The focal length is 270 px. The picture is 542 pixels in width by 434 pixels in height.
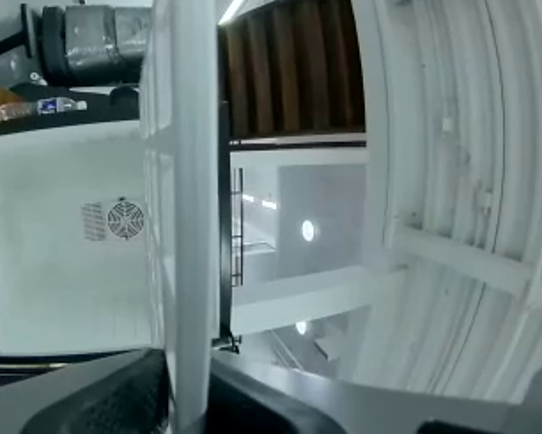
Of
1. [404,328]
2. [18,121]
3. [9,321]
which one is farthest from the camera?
[404,328]

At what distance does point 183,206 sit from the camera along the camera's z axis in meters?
0.062

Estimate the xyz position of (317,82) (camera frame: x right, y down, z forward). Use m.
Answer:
(0.445, -1.129, 2.256)

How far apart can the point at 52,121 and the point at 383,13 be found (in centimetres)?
216.0

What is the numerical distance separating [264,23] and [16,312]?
9.613ft

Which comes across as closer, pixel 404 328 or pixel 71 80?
pixel 71 80

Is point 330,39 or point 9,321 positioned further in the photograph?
point 330,39

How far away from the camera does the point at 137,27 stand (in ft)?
5.846

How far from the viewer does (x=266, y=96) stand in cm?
252.2

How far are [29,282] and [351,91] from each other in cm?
237.1

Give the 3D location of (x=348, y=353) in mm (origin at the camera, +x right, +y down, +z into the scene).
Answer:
(722, 1156, 2282)

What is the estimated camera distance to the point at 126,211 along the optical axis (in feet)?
1.690

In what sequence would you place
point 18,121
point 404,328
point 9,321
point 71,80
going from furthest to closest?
1. point 404,328
2. point 71,80
3. point 9,321
4. point 18,121

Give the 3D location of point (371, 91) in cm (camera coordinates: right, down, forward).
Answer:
(73.7, -86.1, 187.3)

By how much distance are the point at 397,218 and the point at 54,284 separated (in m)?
2.040

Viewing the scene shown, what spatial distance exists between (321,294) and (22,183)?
68.06 inches

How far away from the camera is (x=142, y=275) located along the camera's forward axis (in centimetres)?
56.4

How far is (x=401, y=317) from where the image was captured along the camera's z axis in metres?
2.171

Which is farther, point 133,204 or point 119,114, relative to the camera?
point 133,204

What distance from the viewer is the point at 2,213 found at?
1.119ft

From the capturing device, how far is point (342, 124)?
2241mm

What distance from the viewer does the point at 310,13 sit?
2121 millimetres

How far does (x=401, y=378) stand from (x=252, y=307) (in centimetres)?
159.1
